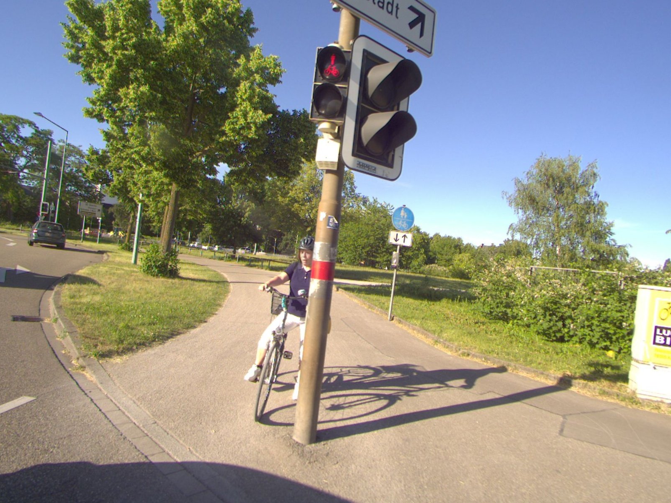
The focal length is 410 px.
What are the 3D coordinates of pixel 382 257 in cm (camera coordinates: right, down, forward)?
(653, 84, 5723)

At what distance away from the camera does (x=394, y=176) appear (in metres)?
3.46

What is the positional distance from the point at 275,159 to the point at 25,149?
168 feet

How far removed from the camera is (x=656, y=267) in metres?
8.61

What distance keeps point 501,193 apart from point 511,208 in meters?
2.23

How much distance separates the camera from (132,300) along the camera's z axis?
352 inches

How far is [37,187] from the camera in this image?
59.9 meters

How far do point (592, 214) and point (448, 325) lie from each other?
26755 mm

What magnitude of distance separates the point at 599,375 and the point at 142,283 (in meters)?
11.6

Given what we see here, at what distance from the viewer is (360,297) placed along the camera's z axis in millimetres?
14043

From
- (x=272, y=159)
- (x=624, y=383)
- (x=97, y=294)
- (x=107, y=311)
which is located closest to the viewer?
(x=624, y=383)

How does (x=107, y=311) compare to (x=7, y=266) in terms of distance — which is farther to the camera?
(x=7, y=266)

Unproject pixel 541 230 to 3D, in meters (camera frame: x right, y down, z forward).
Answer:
(16.51, -1.64, 32.82)

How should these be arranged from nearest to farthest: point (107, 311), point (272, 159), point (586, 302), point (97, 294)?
1. point (107, 311)
2. point (97, 294)
3. point (586, 302)
4. point (272, 159)

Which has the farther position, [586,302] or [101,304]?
[586,302]

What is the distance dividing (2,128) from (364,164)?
6295 centimetres

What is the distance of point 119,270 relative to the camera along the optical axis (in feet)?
50.7

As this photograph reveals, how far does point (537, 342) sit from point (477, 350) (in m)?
3.30

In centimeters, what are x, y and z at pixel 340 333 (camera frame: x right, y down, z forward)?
(11, 158, 828)

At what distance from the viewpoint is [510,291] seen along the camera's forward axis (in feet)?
43.6

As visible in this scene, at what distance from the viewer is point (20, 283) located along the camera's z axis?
1021 cm

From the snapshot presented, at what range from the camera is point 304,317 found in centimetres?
430

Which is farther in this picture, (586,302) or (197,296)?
(197,296)
